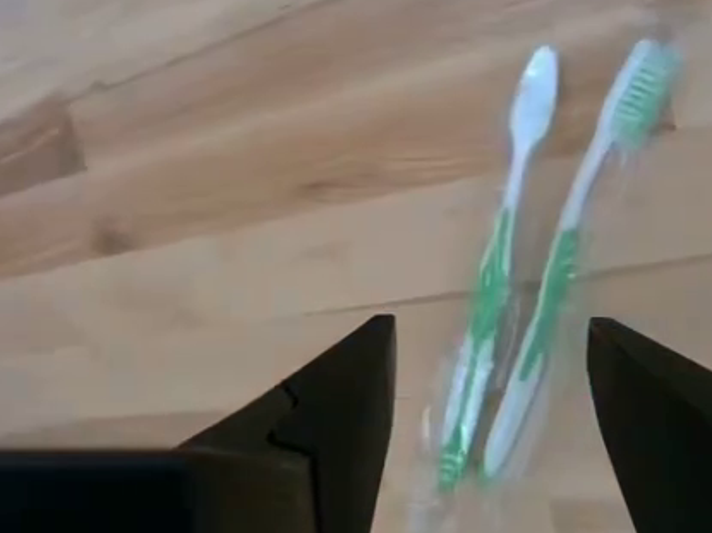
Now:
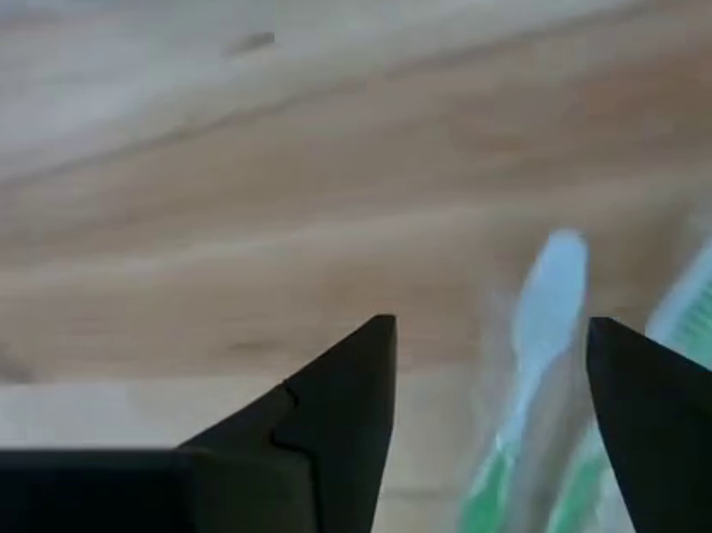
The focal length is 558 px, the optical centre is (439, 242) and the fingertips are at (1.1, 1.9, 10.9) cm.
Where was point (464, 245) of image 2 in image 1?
[473, 77]
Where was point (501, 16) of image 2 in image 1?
out of view
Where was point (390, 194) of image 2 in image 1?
[421, 48]
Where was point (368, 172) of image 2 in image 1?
[407, 33]
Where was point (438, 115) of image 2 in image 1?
out of view
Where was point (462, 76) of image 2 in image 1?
out of view
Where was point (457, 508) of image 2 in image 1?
[468, 304]
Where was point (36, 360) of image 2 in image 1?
[141, 227]
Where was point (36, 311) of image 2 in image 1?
[145, 182]
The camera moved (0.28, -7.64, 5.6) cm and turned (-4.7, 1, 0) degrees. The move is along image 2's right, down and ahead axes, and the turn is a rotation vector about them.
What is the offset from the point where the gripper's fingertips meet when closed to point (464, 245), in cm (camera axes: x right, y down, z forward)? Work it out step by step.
In image 1: (473, 77)
Lens distortion: small
With the camera's turn undone = (473, 77) rotated by (4.7, -1, 0) degrees = (464, 26)
Disparity in y = 26 - 245 = -219 px
Pixels from centre = 26 - 242 = -216 px
Depth = (focal length * move down - pixels from centre * move ahead) / disparity = (558 * (-7.64) - (-216) * 5.6) / (-219) = (-4263.12 - (-1209.6)) / (-219) = -3053.52 / (-219) = 13.9 cm
Right of the camera = (x - centre x) * depth / focal length = (464 - 439) * 13.9 / 558 = 0.6 cm
Down from the camera = (y - centre y) * depth / focal length = (245 - 242) * 13.9 / 558 = 0.1 cm
Offset = (right, down, depth) - fingertips = (0.6, 0.1, 13.9) - (1.1, 1.9, 10.9) = (-0.5, -1.8, 3.0) cm
Between the fingers? no
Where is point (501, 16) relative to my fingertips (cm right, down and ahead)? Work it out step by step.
In image 1: out of view, so can't triangulate
Depth ~ 12.1 cm
Right of the camera = (x - centre x) * depth / focal length = (501 - 439) * 12.1 / 558 = 1.3 cm
Down from the camera = (y - centre y) * depth / focal length = (16 - 242) * 12.1 / 558 = -4.9 cm
Offset = (right, down, depth) - fingertips = (1.3, -4.9, 12.1) - (1.1, 1.9, 10.9) = (0.2, -6.8, 1.2) cm
Between the fingers? no
